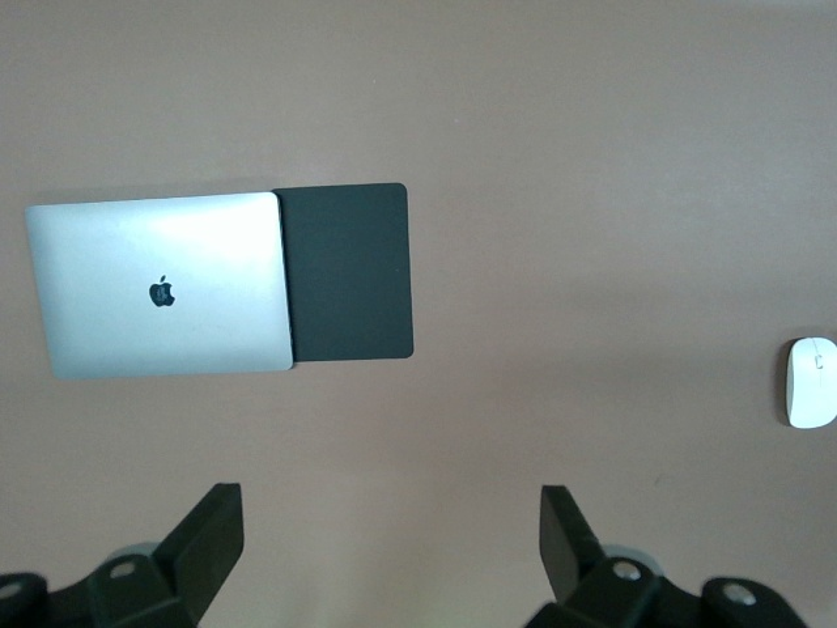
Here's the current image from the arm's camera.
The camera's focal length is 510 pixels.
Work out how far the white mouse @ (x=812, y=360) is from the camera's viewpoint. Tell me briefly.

The camera is separated from the white mouse @ (x=812, y=360) by 585 mm.

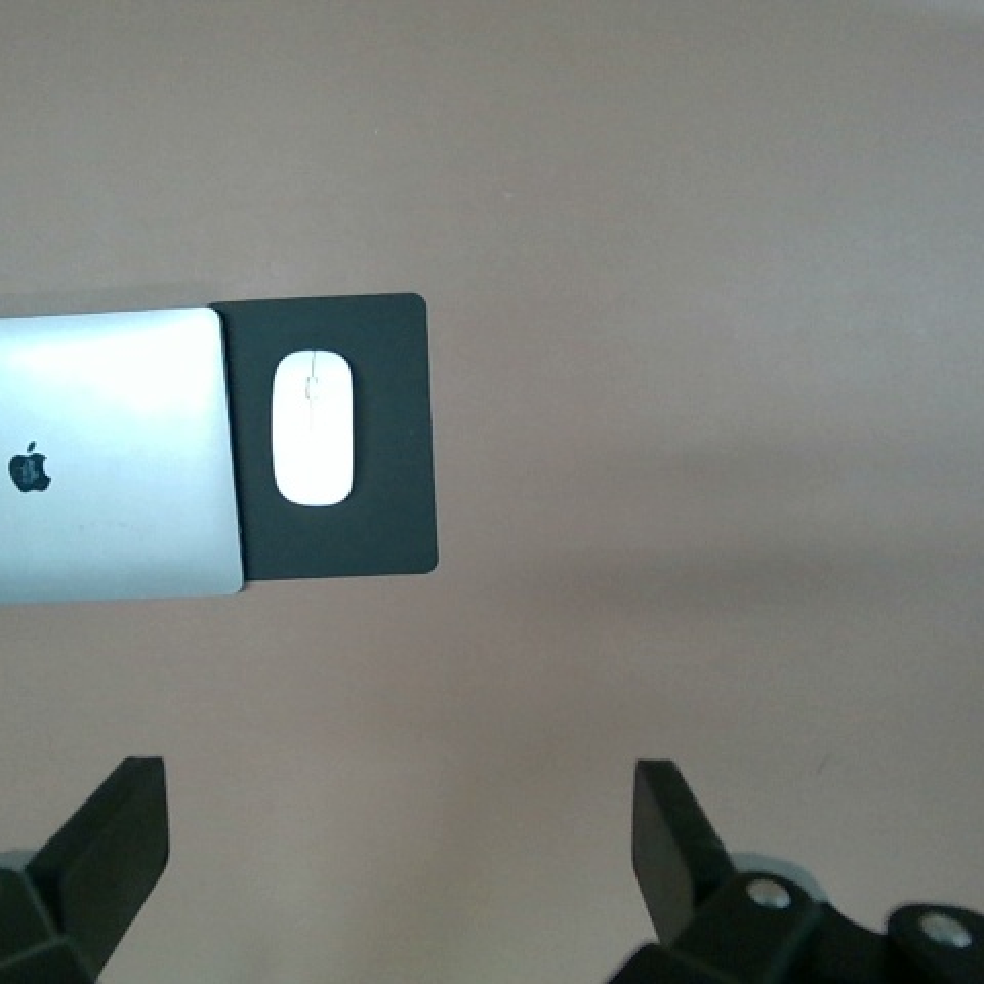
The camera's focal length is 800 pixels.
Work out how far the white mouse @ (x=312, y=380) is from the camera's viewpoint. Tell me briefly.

The camera is separated from the white mouse @ (x=312, y=380) by 573 mm.

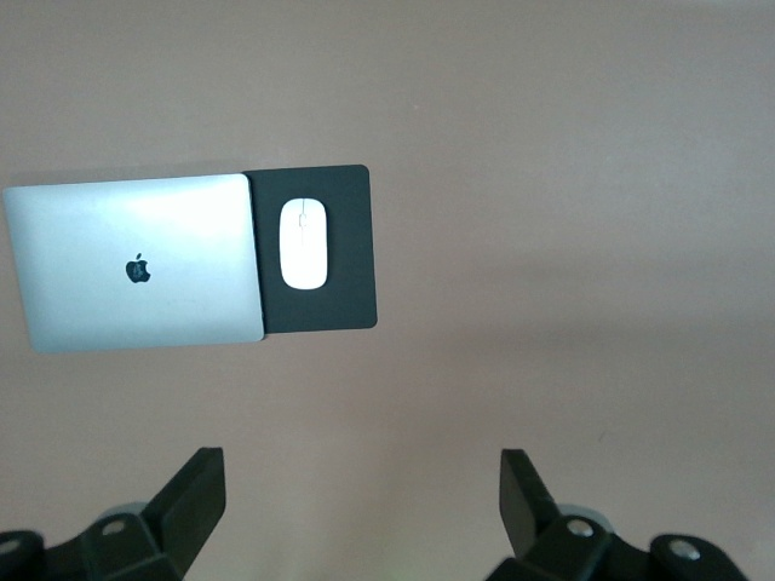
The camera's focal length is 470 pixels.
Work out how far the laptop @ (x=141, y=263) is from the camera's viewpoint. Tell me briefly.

The camera is separated from the laptop @ (x=141, y=263) by 586 mm.

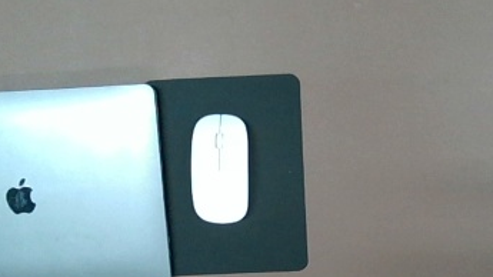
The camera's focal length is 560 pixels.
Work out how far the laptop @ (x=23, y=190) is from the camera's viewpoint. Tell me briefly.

The camera is separated from the laptop @ (x=23, y=190) by 575 mm.

